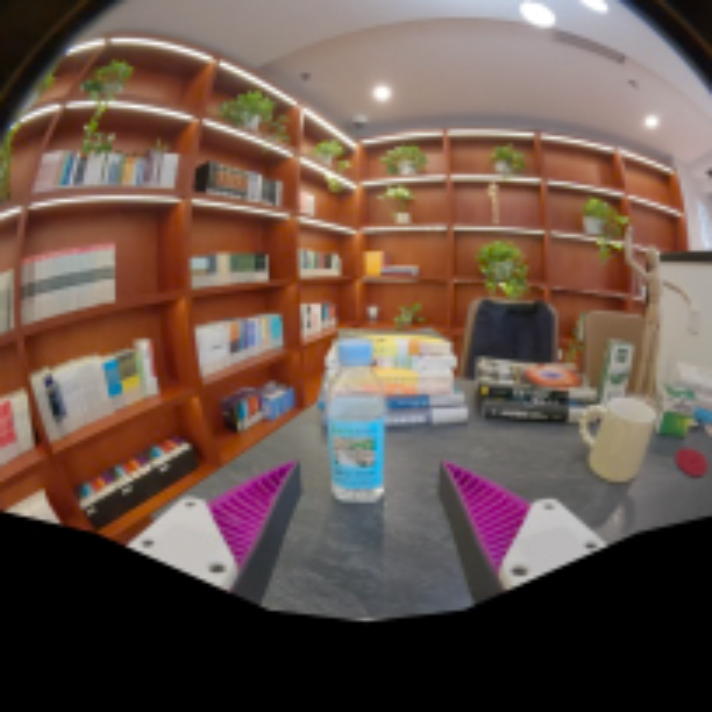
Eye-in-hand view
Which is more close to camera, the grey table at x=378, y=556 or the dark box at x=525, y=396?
The grey table
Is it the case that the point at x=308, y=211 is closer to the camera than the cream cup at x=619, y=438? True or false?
False
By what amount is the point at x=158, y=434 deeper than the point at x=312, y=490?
Approx. 98.9 cm
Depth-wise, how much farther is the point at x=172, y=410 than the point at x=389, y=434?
Approx. 96.2 cm
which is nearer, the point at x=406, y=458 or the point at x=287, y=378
The point at x=406, y=458
